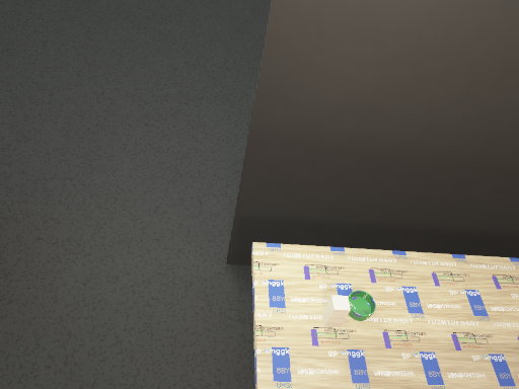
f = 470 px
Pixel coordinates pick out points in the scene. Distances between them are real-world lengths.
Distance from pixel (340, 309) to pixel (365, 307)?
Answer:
about 12.3 cm
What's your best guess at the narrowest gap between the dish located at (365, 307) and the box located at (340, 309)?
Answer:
about 1.9 cm
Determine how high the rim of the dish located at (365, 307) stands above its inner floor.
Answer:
about 2.2 cm
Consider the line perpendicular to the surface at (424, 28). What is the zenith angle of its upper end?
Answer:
about 90°
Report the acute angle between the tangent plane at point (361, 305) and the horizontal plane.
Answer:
about 1°
